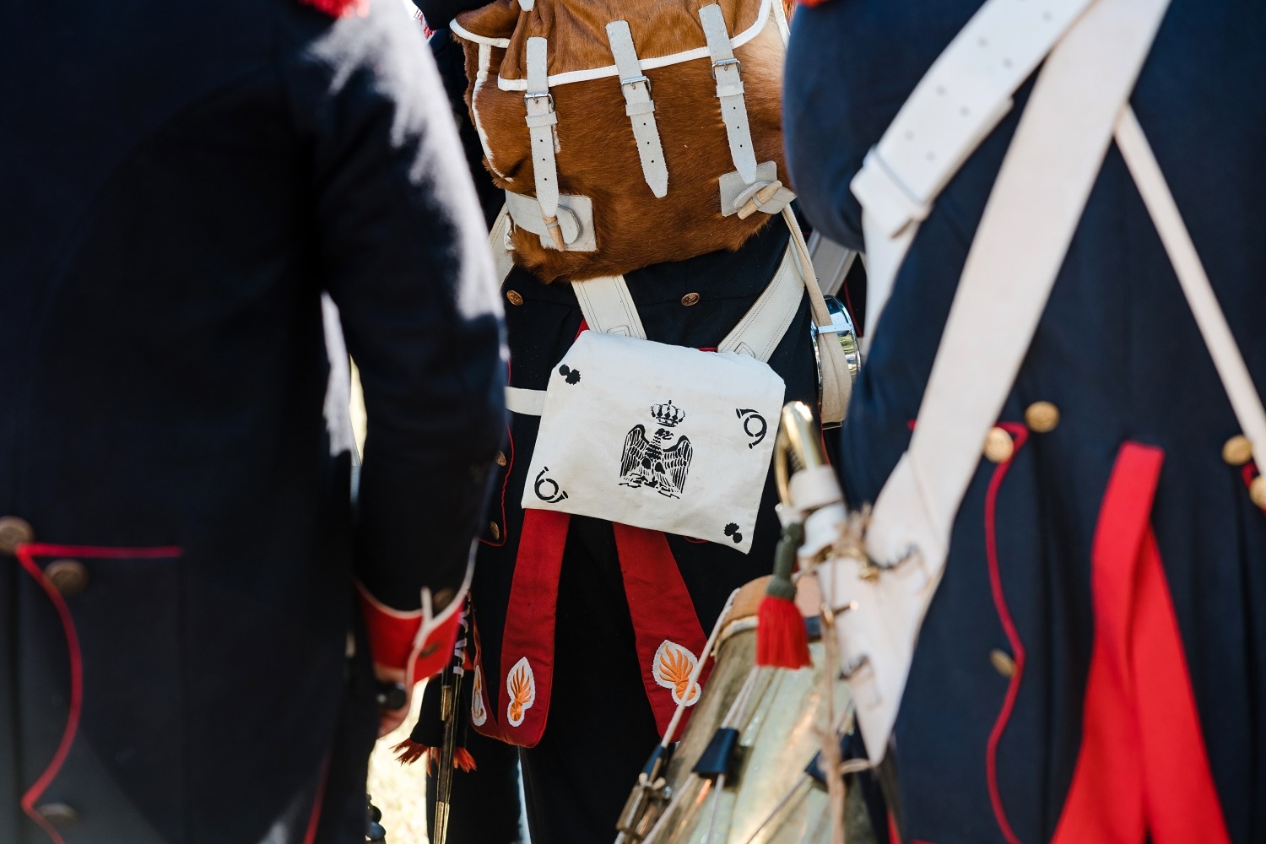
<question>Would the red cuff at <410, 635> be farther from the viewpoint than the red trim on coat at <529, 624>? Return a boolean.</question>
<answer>False</answer>
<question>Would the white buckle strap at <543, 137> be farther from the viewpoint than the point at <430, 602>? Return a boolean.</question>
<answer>True</answer>
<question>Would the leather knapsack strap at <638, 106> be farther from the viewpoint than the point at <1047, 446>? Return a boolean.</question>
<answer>True</answer>
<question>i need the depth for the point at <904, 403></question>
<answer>Around 5.7 feet</answer>
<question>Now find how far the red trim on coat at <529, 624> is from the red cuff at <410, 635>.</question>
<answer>Around 2.0 feet</answer>
